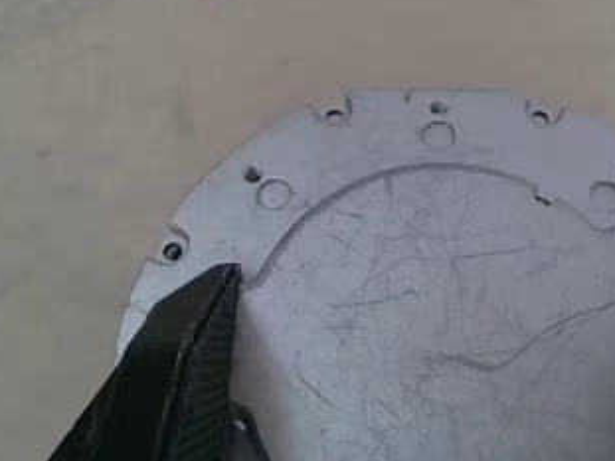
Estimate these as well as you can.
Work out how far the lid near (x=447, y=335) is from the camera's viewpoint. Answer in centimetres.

Approximately 9.8 cm.

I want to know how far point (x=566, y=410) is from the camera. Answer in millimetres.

Its depth is about 94 mm.

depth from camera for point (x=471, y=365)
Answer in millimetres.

Its depth is about 96 mm.

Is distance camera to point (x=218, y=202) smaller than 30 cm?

Yep

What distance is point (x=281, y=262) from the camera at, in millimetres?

Maybe 106 mm.

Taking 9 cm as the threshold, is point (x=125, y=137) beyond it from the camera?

Yep

